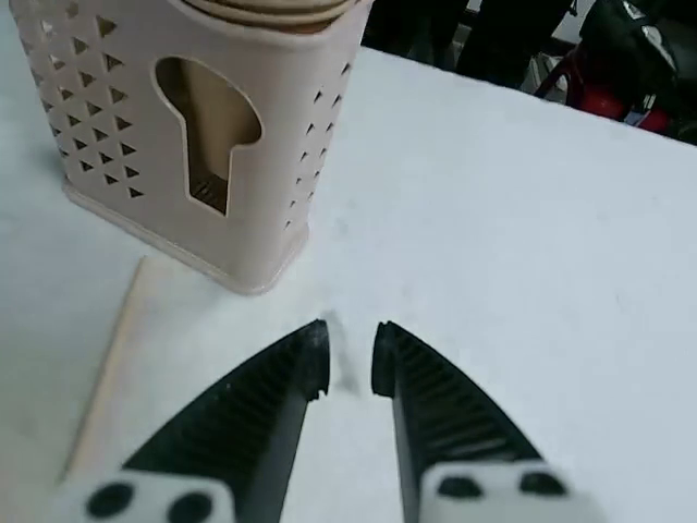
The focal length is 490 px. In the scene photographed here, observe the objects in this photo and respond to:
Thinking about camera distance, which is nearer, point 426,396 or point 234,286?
point 426,396

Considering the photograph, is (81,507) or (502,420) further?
(502,420)

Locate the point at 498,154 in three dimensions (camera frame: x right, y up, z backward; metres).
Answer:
(0.120, 0.093, -0.424)

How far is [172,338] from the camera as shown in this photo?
0.26m

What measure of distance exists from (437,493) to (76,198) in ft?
0.92

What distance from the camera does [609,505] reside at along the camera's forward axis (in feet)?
0.88

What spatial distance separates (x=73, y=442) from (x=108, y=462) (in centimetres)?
1.8

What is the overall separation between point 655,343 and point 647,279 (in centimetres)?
5.9

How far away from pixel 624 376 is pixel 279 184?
25.6 cm

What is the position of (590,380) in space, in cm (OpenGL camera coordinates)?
(14.7, -7.5, -31.1)

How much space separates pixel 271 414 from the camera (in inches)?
3.82

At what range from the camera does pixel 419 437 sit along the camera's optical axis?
89 millimetres

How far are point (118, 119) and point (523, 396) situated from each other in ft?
0.86

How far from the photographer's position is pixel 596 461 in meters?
0.28

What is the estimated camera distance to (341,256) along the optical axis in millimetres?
318

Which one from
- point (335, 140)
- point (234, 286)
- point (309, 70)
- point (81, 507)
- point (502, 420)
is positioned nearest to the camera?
point (81, 507)

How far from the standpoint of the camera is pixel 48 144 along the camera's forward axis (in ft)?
1.01

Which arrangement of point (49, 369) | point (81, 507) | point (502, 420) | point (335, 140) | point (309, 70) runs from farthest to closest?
point (335, 140), point (49, 369), point (309, 70), point (502, 420), point (81, 507)

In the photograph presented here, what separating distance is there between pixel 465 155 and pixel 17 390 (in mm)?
343

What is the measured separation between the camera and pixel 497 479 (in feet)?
0.25

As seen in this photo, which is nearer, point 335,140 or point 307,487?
point 307,487

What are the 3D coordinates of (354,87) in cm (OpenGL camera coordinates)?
(-0.4, 15.1, -42.6)

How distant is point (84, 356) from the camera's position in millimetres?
241
